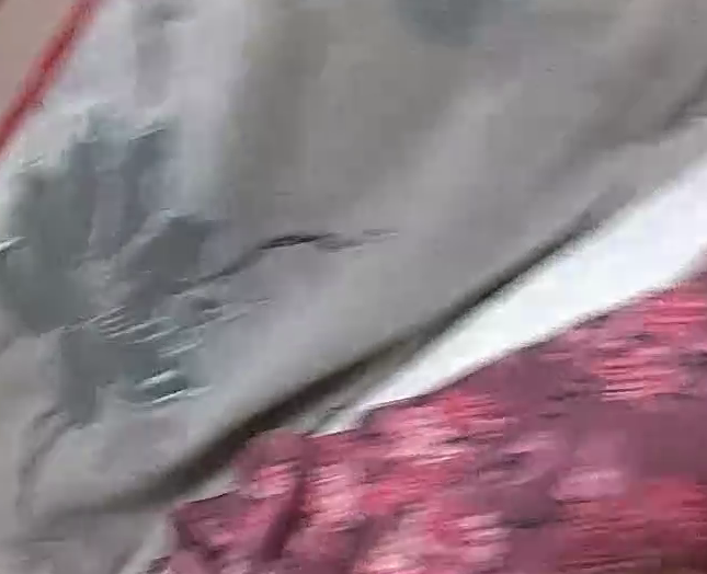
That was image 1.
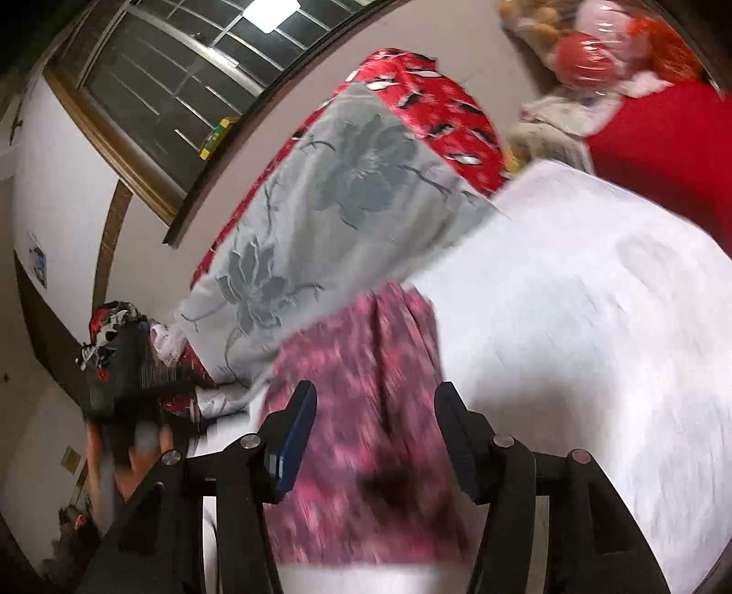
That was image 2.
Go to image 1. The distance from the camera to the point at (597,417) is 19.0 cm.
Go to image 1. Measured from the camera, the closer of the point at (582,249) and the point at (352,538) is the point at (352,538).
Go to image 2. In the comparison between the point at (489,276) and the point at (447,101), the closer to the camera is the point at (489,276).
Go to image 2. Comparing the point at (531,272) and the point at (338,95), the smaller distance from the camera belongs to the point at (531,272).
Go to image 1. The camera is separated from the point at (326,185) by 30.0 cm.
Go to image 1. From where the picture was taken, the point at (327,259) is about 30.8 cm away.
